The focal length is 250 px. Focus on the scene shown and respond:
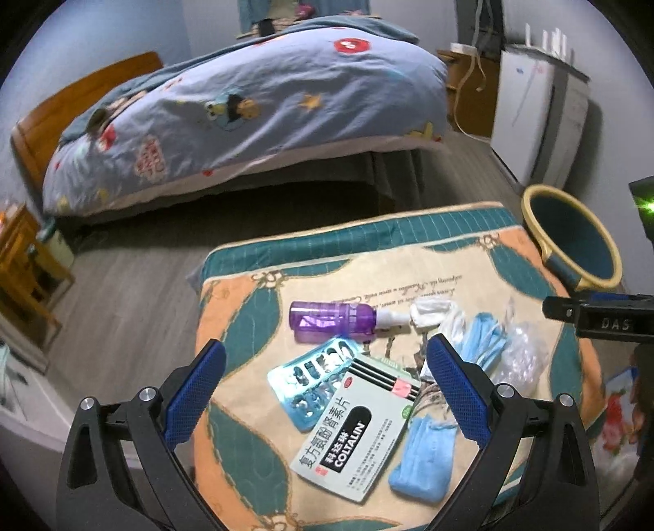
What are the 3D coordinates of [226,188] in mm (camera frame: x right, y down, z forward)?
(-291, -237, 662)

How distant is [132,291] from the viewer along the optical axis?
2.179 ft

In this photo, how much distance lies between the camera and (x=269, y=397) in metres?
0.228

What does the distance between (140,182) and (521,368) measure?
98.7 cm

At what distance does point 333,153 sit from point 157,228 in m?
0.810

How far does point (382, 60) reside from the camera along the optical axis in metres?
0.354

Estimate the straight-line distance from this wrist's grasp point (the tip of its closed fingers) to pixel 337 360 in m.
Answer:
0.125

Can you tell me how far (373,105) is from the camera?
39.7 cm

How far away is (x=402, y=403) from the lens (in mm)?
195

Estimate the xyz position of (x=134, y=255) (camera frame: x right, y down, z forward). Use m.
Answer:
(-0.763, -0.059, 0.780)

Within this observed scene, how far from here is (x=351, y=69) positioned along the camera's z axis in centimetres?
37.6

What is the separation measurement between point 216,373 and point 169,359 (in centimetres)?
57.0

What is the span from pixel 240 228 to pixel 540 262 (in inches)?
30.99

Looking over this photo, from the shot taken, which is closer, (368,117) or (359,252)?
(359,252)

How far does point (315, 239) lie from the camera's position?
34.7 cm

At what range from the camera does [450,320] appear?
0.783ft

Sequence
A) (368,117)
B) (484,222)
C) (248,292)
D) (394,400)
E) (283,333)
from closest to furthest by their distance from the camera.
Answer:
1. (394,400)
2. (283,333)
3. (248,292)
4. (484,222)
5. (368,117)

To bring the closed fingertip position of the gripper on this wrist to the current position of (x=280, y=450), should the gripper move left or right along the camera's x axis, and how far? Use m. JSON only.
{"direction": "left", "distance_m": 0.044}

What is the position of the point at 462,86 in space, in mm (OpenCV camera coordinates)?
(725, -980, 932)

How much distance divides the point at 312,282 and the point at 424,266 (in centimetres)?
14.8

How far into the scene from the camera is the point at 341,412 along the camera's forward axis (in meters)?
0.193

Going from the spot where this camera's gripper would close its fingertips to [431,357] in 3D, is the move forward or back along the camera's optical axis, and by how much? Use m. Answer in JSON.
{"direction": "back", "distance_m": 0.026}

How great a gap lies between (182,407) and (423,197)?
85.5cm

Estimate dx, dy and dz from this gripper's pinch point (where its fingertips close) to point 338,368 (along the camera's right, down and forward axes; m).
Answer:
(0.011, 0.063, 0.105)

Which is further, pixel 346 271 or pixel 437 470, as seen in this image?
pixel 346 271

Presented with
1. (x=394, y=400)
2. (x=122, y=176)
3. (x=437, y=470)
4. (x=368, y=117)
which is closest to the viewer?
(x=437, y=470)

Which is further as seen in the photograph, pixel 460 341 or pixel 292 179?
pixel 292 179
